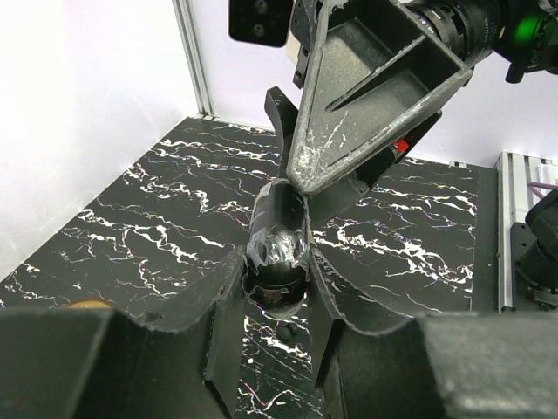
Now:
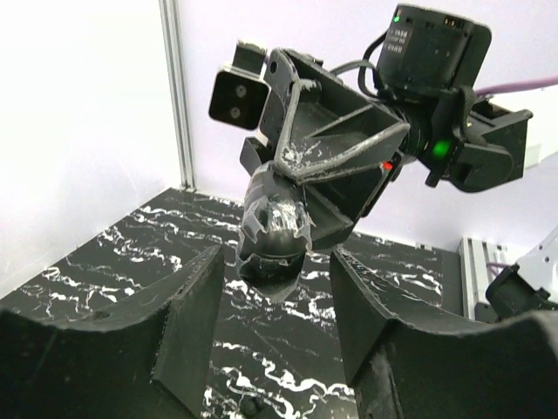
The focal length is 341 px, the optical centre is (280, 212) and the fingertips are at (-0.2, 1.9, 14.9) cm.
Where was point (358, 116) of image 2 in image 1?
[403, 58]
